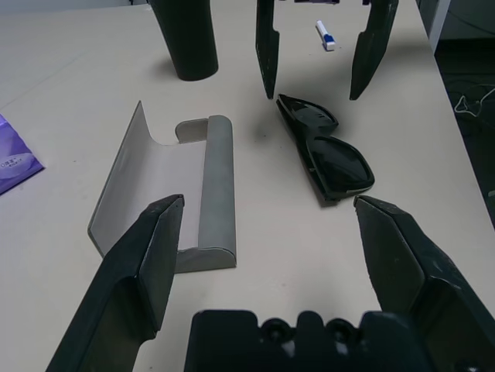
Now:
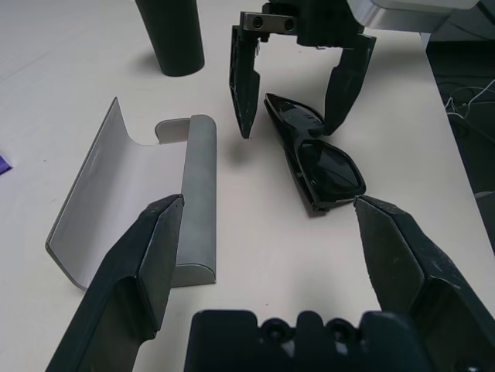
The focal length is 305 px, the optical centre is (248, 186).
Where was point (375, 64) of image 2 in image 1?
[383, 64]
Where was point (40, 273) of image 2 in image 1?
[77, 260]
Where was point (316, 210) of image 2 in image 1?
[328, 200]
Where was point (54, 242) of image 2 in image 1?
[94, 228]
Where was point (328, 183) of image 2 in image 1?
[338, 175]
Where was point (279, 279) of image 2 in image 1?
[294, 262]
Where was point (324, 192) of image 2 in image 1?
[335, 182]
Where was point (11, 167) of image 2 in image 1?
[44, 168]
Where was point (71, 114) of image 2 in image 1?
[96, 118]
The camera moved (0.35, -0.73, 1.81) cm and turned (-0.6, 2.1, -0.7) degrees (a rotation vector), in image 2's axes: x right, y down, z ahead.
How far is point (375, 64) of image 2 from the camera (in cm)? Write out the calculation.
Match in image 1: (383, 64)
Lens distortion: small
With the camera's turn undone = (383, 64) rotated by (0.6, -2.1, 0.7) degrees = (372, 64)
Disparity in x = 372 - 375 = -3 px, too small to triangulate
Depth by eye ~ 35.6 cm
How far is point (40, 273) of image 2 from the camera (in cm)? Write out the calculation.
Match in image 1: (77, 260)
Lens distortion: small
With the camera's turn undone = (77, 260) rotated by (0.6, -2.1, 0.7) degrees = (62, 256)
Disparity in x = 62 - 40 = 22 px
Pixels from centre = 62 - 248 = -186 px
Depth = (focal length * move right - pixels from centre * move ahead) / disparity = (305 * 0.35 - (-186) * 1.81) / 22 = (106.75 - (-336.66)) / 22 = 443.41 / 22 = 20.2 cm
